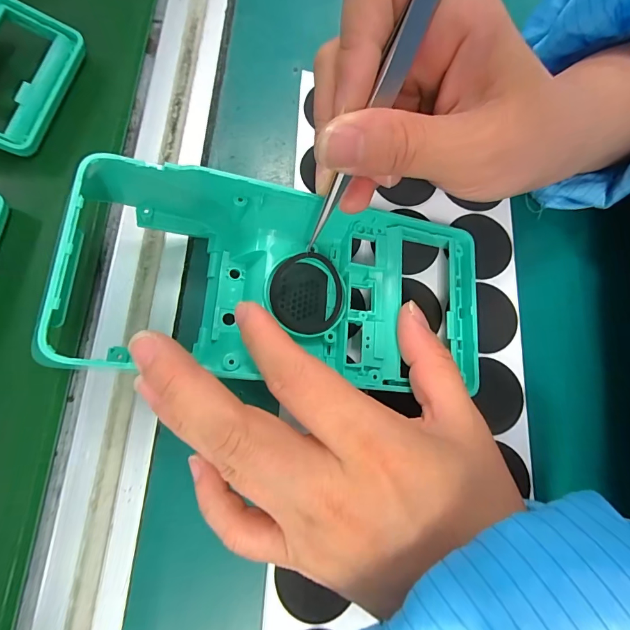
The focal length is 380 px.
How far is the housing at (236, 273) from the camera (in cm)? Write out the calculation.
Edges: (54, 259), (476, 288)
Real size ≈ 17.8 cm
Size in pixels = √((476 − 54)² + (288 − 259)²) = 423 px
Depth = focal length × real size / size in pixels = 380 × 17.8 / 423 = 16.0 cm
